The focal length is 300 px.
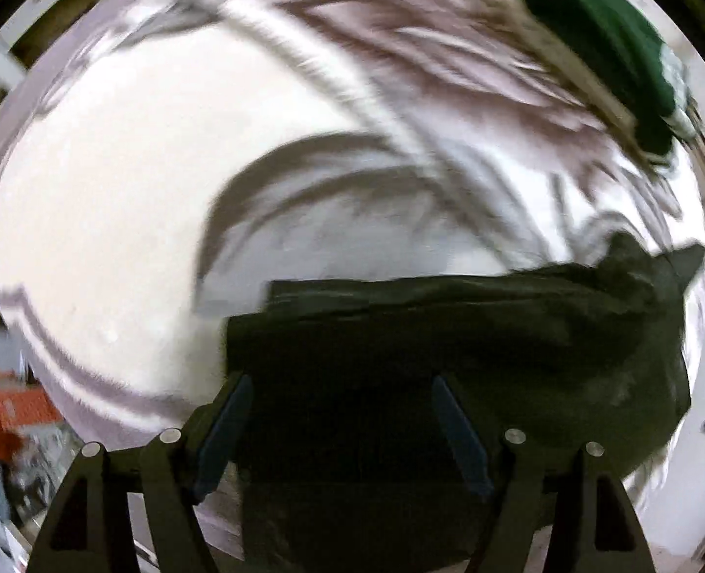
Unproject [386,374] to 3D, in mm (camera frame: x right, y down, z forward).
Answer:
(18, 45, 150)

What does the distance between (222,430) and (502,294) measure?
0.16 metres

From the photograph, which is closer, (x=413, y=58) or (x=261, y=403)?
(x=261, y=403)

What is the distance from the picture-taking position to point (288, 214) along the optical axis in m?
0.16

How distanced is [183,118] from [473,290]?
226 mm

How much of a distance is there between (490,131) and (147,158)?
0.25 m

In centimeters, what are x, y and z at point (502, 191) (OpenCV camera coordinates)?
(10.9, -6.9, 19.1)

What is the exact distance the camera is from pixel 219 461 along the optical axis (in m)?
0.07

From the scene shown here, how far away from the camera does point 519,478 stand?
0.05 m

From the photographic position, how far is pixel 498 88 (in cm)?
21.5

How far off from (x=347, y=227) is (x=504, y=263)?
108 millimetres

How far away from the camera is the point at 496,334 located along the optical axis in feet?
0.52

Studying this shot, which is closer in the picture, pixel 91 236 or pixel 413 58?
pixel 91 236

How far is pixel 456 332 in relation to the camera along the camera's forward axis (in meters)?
0.16

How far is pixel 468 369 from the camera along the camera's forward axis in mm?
154

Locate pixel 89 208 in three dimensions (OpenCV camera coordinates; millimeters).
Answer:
(-183, -57, 145)

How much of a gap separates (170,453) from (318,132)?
0.607ft

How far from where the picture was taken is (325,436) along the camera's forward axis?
14.2 centimetres

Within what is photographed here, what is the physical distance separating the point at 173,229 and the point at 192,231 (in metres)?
0.01

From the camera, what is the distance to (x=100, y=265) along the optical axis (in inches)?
5.60

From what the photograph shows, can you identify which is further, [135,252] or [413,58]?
[413,58]
